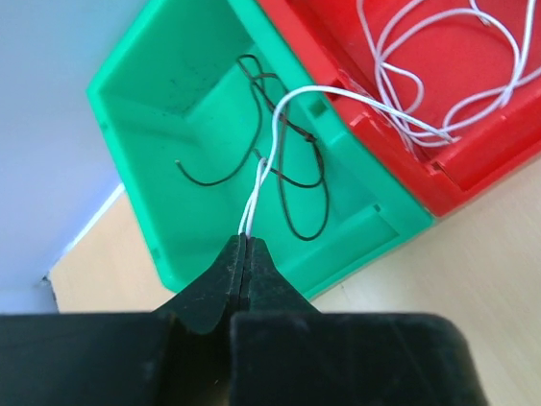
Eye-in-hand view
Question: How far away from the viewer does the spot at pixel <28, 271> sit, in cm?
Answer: 39.7 centimeters.

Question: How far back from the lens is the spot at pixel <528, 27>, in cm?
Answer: 15.5 centimeters.

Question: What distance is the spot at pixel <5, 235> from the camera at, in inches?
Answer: 12.9 inches.

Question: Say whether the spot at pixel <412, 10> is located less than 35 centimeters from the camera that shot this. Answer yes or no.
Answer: Yes.

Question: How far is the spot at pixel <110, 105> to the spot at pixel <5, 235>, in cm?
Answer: 19.2 centimeters.

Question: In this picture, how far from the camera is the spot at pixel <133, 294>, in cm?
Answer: 32.6 centimeters.

